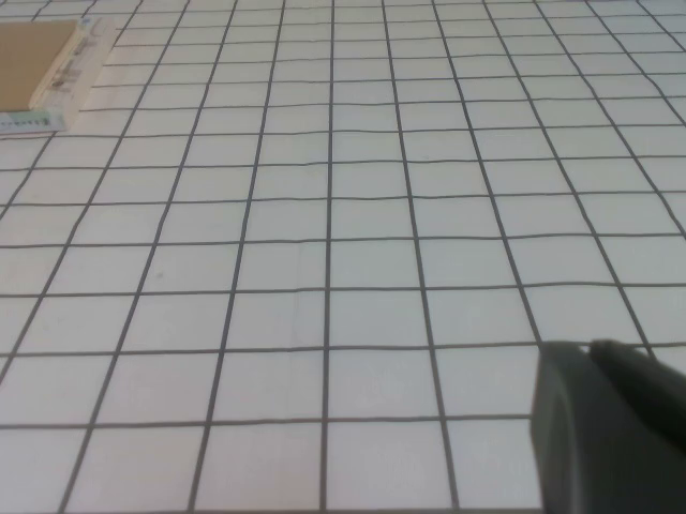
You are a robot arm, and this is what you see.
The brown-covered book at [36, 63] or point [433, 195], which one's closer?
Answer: point [433, 195]
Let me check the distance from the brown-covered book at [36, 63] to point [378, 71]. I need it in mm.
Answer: about 258 millimetres
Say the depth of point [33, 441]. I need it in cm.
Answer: about 26.3 centimetres
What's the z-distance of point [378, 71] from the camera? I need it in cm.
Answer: about 51.1 centimetres
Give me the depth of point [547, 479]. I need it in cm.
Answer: about 11.0 centimetres
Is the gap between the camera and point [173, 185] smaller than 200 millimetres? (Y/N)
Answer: N
